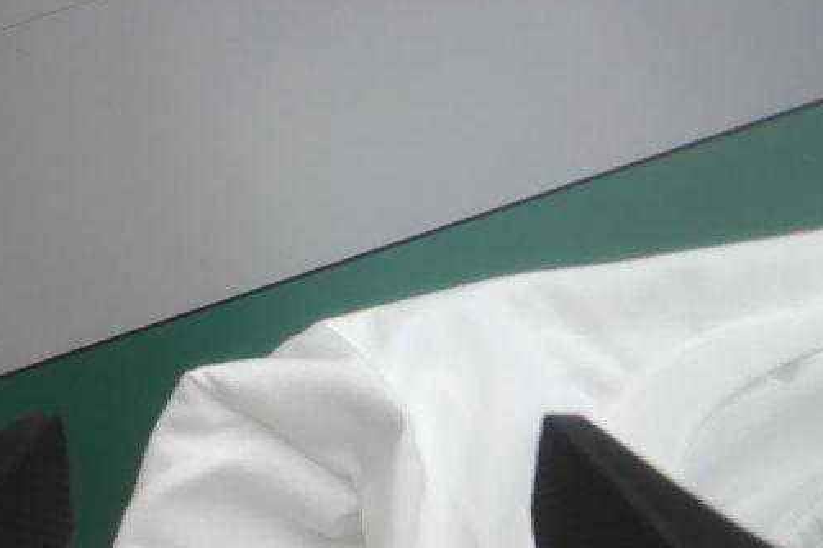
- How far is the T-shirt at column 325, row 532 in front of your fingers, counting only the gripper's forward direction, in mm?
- Something like 93 mm.
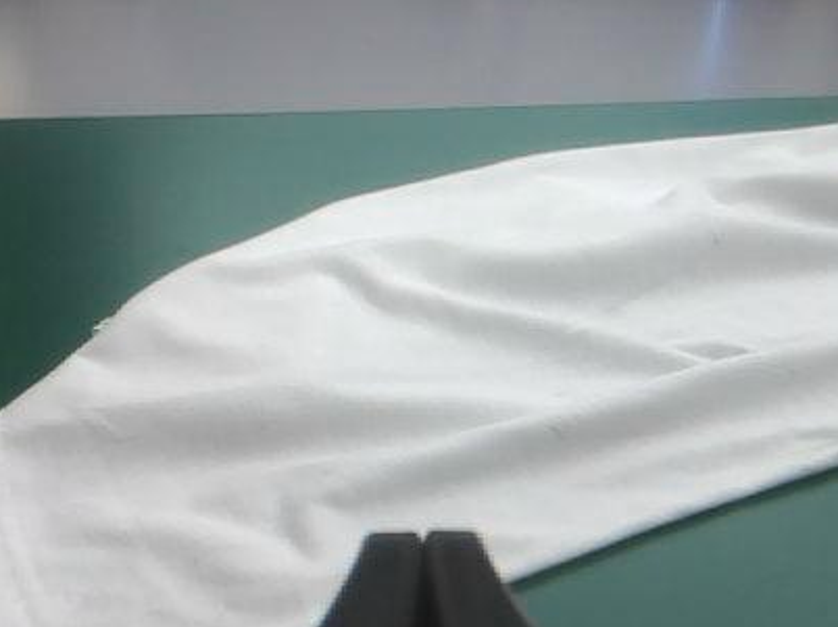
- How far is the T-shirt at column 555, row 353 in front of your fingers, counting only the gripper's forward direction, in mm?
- Something like 286 mm.
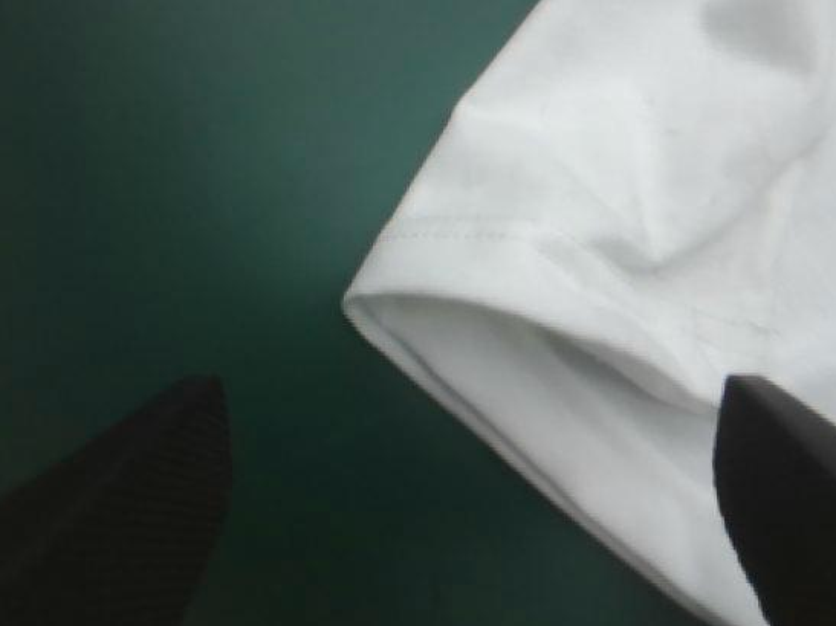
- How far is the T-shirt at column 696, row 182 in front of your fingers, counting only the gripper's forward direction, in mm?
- Something like 70 mm.
